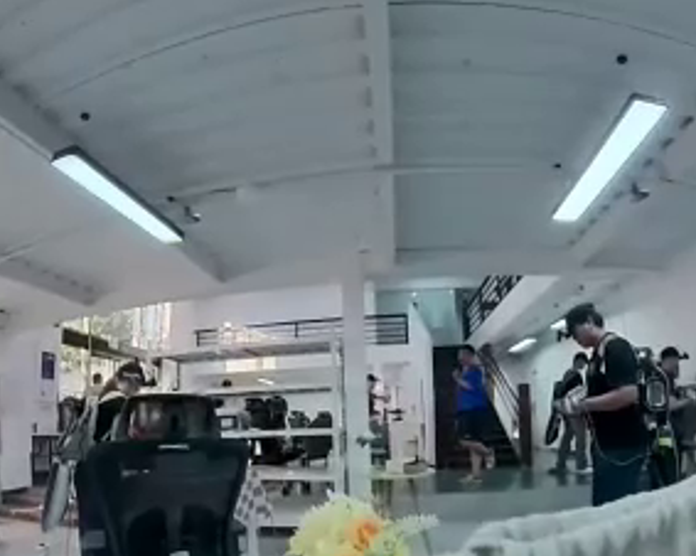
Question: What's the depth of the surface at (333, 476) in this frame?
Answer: 287.3cm

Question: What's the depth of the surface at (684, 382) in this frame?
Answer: 312.5cm

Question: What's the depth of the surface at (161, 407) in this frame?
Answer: 101.4cm

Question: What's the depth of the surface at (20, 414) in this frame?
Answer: 395.5cm

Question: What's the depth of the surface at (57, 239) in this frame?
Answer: 318.6cm

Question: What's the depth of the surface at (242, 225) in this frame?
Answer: 344.7cm

